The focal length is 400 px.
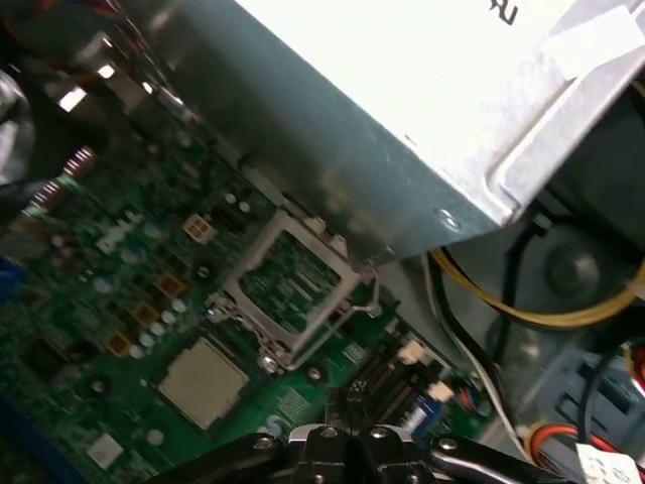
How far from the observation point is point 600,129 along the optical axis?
16.0 cm

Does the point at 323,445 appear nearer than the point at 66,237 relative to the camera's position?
Yes

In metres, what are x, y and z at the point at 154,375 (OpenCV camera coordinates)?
(-0.081, 0.063, 0.194)

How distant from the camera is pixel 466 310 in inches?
8.43

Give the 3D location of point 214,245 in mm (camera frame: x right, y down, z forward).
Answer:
(-54, -1, 203)

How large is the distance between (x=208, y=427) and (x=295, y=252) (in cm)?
9.4

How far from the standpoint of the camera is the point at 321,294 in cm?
20.2

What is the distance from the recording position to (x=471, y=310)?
0.214m

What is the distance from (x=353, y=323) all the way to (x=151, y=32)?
150 millimetres

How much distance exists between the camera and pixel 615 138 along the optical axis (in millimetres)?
158

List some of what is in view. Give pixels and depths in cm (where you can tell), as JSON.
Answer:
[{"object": "yellow cables", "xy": [544, 319]}, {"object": "grey power-supply box", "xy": [403, 121], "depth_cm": 6.5}, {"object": "socket", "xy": [293, 287], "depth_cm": 20.2}]

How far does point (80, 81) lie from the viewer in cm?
17.1

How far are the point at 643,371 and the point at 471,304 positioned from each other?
7.7 centimetres

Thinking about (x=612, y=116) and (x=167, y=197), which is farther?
(x=167, y=197)

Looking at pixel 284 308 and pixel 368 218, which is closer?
pixel 368 218

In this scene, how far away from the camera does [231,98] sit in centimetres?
13.1

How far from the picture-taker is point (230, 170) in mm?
208

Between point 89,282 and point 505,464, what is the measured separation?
0.195 m
